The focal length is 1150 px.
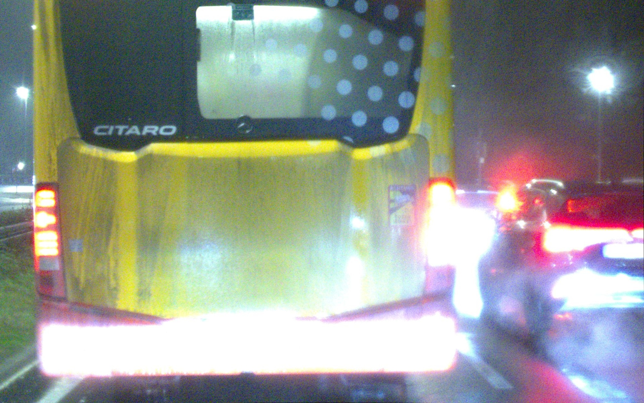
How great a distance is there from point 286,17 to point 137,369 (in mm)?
2164

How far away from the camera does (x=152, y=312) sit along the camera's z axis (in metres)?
6.53

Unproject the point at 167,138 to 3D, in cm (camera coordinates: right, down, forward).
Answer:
(-86, -33, 651)

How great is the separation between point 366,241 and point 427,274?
391mm

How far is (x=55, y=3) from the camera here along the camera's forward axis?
6.52 metres

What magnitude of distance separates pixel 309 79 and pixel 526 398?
3153 millimetres

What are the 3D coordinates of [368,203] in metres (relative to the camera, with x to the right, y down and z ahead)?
(0.27, 0.03, 6.52)

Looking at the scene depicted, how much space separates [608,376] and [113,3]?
5.20 metres

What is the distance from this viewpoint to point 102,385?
6.54 meters

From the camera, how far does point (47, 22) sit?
21.2 ft

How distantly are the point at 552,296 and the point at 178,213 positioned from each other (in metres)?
5.40

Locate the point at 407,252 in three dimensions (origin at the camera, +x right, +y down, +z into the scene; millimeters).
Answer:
(501, 314, 6560)

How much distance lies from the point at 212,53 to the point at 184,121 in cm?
41

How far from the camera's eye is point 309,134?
6.55 meters

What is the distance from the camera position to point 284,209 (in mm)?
6554

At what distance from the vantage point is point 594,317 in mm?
10636

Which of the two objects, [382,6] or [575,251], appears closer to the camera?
[382,6]

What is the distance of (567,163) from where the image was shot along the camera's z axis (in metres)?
11.4

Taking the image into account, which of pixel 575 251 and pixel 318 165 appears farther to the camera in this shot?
pixel 575 251

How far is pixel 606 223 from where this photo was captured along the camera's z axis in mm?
11083
